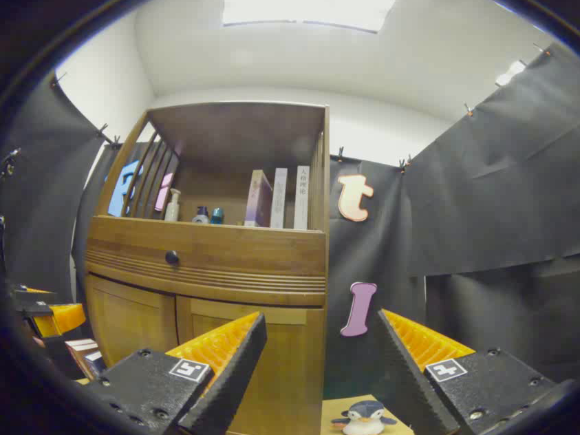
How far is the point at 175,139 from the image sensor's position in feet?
2.186

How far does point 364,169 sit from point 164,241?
3.299 feet

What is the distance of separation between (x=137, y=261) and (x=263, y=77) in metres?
2.370

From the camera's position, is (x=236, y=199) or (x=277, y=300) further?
(x=236, y=199)

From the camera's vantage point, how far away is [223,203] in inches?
29.21

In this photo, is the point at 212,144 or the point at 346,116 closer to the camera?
the point at 212,144

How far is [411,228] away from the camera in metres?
0.936

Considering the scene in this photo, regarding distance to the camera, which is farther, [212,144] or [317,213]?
[212,144]

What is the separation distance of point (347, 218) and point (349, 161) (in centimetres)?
41.3

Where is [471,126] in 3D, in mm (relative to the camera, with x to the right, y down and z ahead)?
(746, -460, 615)

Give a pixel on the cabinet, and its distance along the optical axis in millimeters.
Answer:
(208,257), 347 millimeters

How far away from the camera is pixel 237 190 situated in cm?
76.5

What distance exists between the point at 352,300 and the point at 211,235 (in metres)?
0.670

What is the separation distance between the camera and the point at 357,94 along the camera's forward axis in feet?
6.688

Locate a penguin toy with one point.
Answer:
[363,418]

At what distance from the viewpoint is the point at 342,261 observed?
0.840m

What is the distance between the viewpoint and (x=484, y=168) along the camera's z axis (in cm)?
53.6

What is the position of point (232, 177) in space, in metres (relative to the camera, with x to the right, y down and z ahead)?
(-0.217, -0.169, 0.783)

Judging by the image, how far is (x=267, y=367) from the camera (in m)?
0.308
